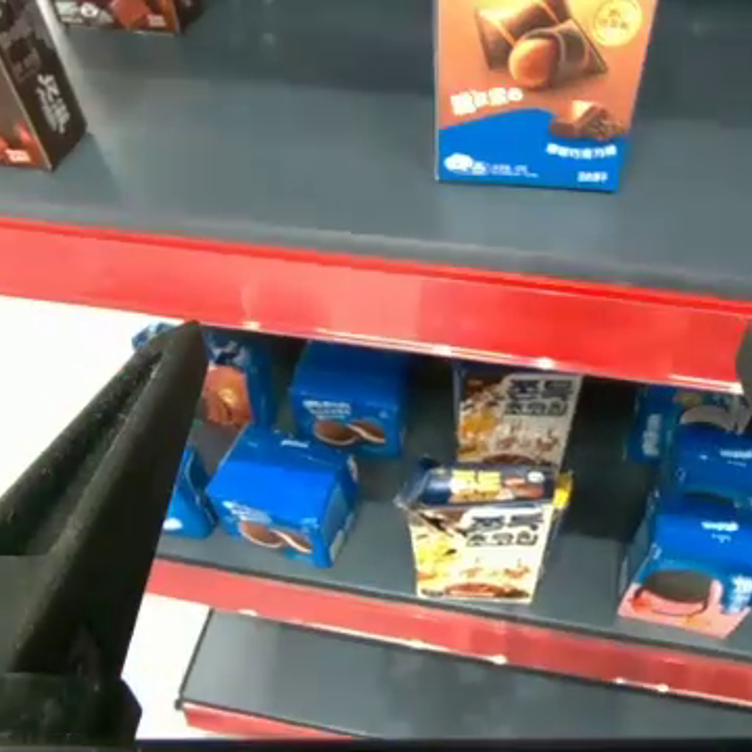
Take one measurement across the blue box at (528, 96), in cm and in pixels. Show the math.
Physical size ≈ 8.5 cm
Edges: (435, 96), (636, 96)
Size in pixels = 636 - 435 = 201 px
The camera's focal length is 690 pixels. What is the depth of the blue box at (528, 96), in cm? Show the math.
Distance from the camera = focal length * physical size / size in pixels = 690 * 8.5 / 201 = 29.2 cm
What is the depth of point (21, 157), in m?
0.344
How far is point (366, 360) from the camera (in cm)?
69.6
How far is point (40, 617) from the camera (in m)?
0.069
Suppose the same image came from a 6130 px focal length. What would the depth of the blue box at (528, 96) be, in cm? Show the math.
Distance from the camera = focal length * physical size / size in pixels = 6130 * 8.5 / 201 = 259.2 cm
